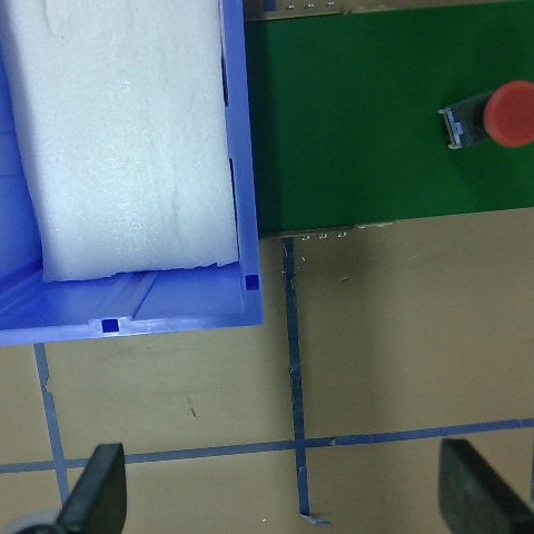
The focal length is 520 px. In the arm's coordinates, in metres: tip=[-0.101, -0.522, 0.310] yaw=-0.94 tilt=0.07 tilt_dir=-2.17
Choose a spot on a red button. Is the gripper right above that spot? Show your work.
Red button: pixel (515, 114)
Where the gripper would land: (252, 308)
Offset right in the image ≈ 0.175 m
Offset up in the image ≈ 0.121 m
Image right, in the arm's axes = (cos(yaw), sin(yaw)) = (cos(-0.94), sin(-0.94)) = (0.590, -0.808)
Image up, in the arm's axes = (-sin(yaw), cos(yaw)) = (0.808, 0.590)
Move = offset right · image right + offset up · image up = 0.175 · (0.590, -0.808) + 0.121 · (0.808, 0.590) = (0.201, -0.070) m
New position = tip + move = (-0.101, -0.522) + (0.201, -0.070) = (0.100, -0.592) m
Length of the move = √(0.201² + (-0.070)²) = 0.213 m
Lined up (within 0.02 m)? 0.213 ≥ 0.02, so no
